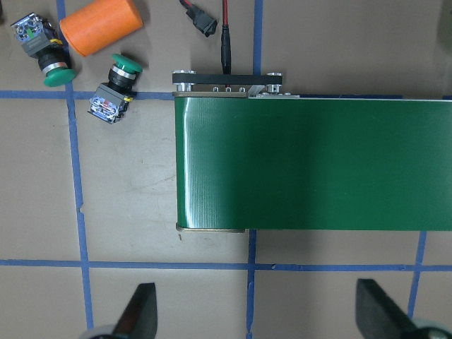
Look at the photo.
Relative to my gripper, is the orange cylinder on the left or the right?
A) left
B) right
A)
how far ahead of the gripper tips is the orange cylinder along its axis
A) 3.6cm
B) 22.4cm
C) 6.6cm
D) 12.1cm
B)
